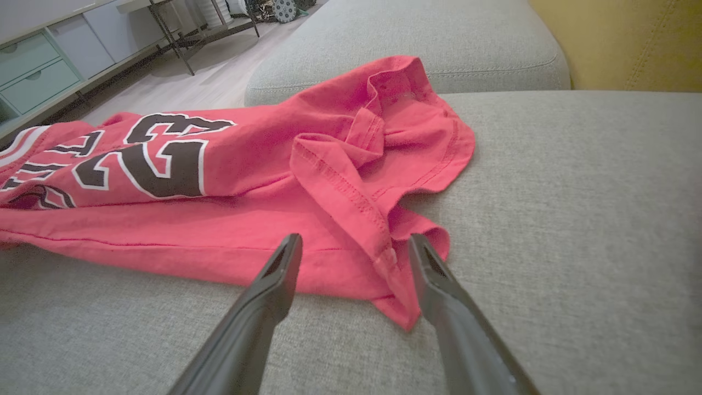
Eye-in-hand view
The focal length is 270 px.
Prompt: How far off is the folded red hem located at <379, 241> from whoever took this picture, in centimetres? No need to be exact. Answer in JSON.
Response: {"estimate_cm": 11}

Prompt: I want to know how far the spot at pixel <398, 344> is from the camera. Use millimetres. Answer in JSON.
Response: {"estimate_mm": 113}

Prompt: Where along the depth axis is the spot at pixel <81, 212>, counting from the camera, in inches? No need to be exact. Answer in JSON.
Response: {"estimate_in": 7}

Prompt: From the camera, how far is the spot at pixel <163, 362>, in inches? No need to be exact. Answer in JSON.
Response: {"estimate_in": 5}

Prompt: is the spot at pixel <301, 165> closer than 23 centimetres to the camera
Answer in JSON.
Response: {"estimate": true}

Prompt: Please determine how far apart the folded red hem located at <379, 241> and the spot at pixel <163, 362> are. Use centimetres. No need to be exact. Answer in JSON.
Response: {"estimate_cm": 12}

